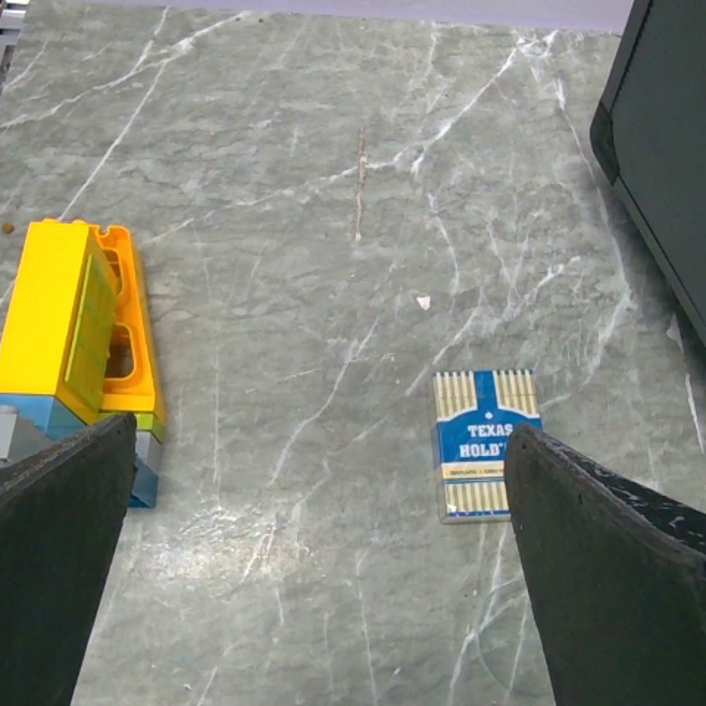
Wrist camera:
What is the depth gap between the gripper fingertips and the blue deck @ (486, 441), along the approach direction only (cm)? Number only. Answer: 12.2
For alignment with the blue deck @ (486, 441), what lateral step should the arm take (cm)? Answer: right 9.0
